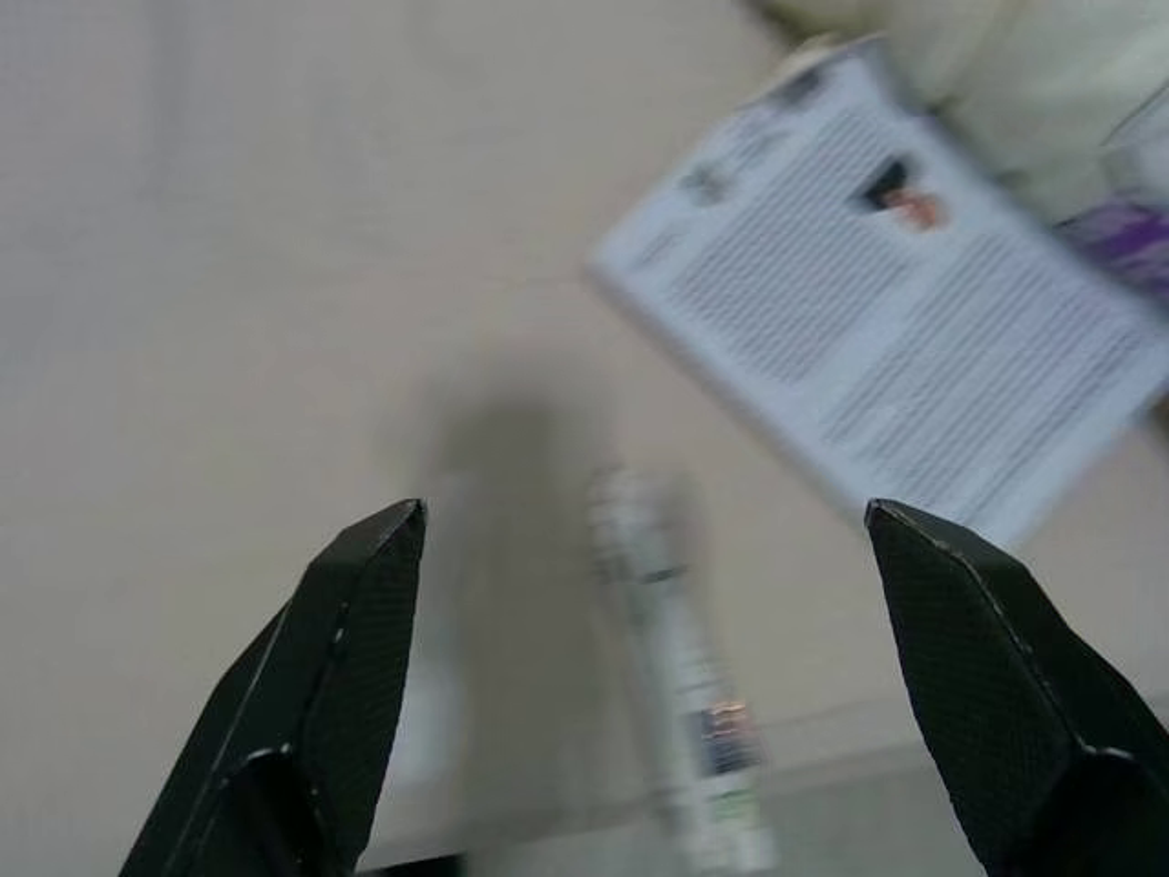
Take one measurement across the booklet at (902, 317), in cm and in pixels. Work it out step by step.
Physical size ≈ 20.2 cm
Edge pixels: (712, 133), (1070, 480)
Size in the image = √((1070 − 712)² + (480 − 133)²) = 499 px
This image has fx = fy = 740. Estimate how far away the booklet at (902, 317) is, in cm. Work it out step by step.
Depth = focal length × physical size / size in the image = 740 × 20.2 / 499 = 30.0 cm
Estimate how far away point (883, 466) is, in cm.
28.9
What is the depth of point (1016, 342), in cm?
28.9
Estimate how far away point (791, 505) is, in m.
0.29
